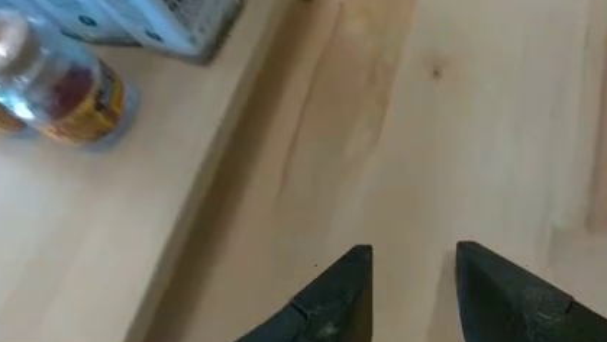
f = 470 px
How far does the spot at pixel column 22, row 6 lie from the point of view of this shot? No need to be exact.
approximately 248 millimeters
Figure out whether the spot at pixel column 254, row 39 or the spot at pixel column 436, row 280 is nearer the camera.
the spot at pixel column 436, row 280
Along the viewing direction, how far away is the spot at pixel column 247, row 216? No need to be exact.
approximately 247 millimeters
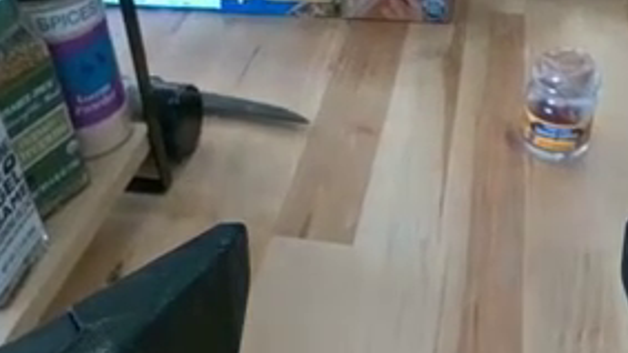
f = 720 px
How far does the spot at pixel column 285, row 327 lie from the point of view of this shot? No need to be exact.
approximately 341 millimeters
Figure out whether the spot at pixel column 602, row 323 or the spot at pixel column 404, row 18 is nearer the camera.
the spot at pixel column 602, row 323
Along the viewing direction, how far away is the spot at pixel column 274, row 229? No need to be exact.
approximately 389 millimeters
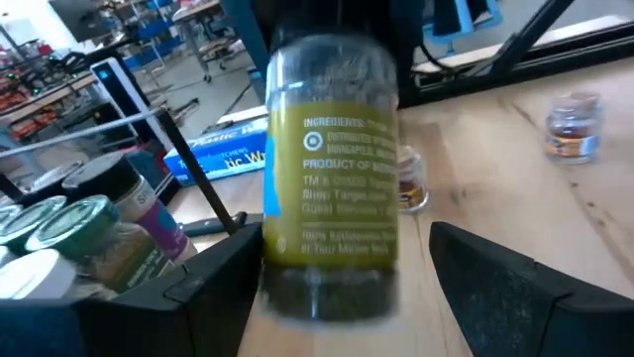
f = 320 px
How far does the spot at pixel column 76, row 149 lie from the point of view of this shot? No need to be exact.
approximately 3164 millimeters
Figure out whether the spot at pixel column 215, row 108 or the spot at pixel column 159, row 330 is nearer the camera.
the spot at pixel column 159, row 330
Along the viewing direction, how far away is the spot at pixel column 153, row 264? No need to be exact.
approximately 207 millimeters
